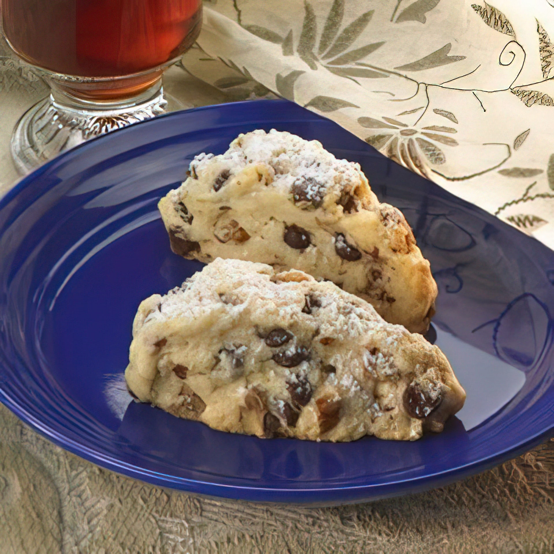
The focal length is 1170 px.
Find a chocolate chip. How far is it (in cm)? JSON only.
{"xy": [291, 357], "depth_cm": 33.3}
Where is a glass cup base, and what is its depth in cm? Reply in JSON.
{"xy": [75, 123], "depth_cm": 49.2}
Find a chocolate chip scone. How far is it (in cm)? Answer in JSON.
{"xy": [286, 358], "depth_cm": 33.3}
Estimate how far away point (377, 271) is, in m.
0.375
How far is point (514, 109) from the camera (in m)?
0.451
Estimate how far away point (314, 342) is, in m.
0.337
